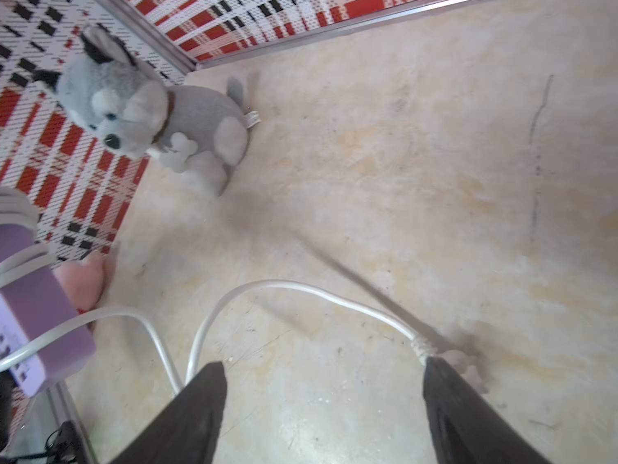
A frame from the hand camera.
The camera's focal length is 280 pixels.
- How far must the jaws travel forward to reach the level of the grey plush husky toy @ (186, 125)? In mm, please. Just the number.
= 344
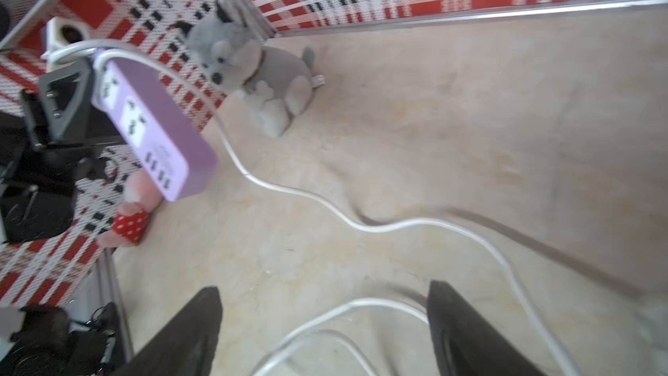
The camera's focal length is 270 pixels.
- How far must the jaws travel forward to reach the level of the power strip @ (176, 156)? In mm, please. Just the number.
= 138
